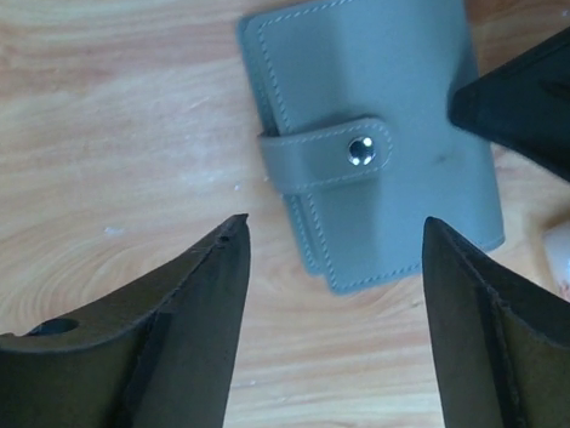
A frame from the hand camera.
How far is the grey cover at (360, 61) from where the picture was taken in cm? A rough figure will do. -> 18 cm.
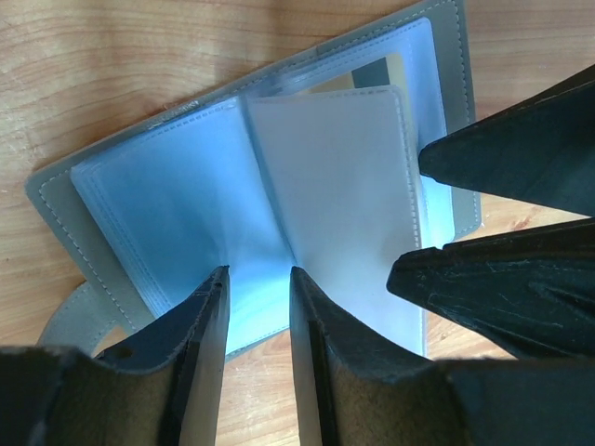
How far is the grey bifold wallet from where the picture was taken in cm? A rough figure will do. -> 14 cm.
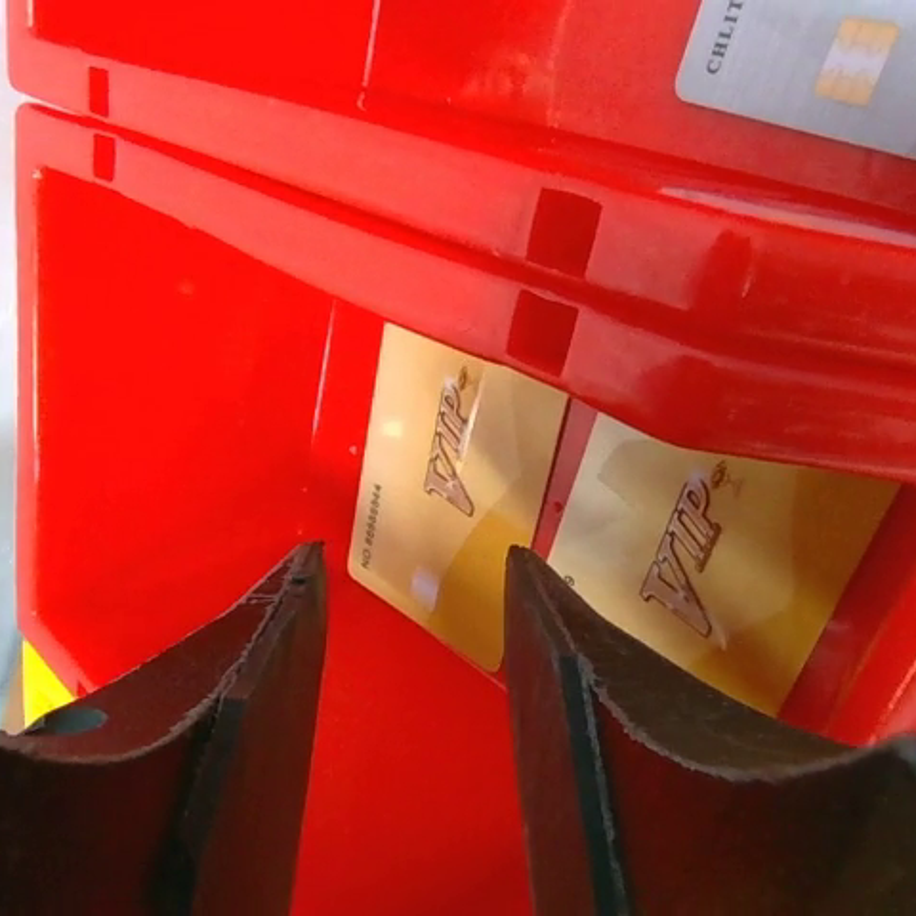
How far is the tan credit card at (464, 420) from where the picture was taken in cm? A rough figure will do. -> 18 cm.
